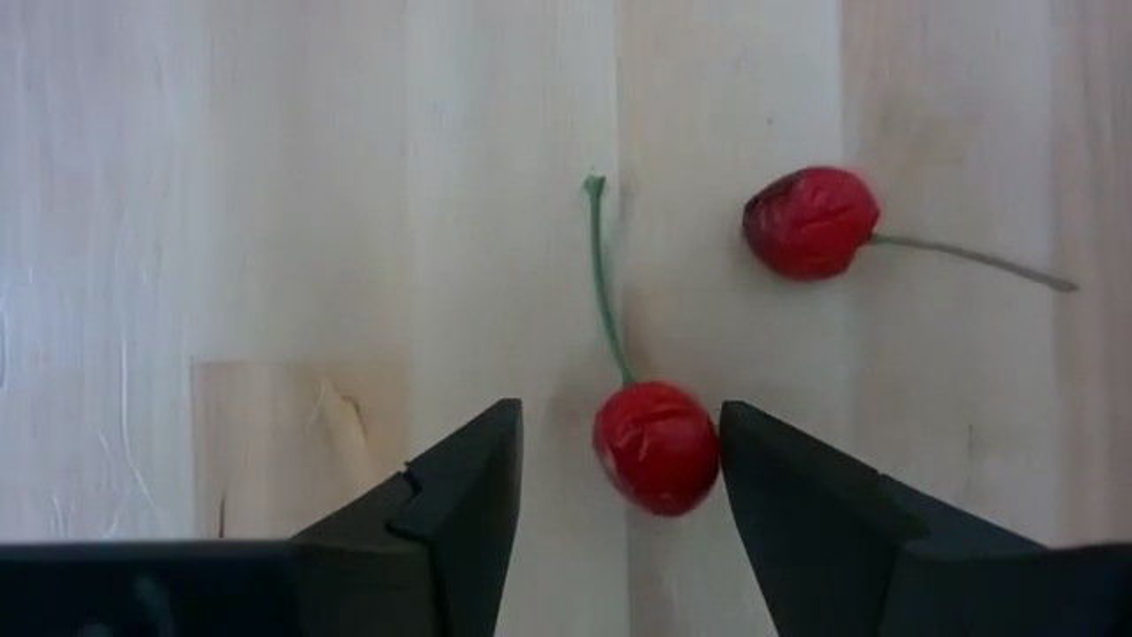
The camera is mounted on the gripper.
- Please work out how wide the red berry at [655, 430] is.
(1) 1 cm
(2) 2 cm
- 2
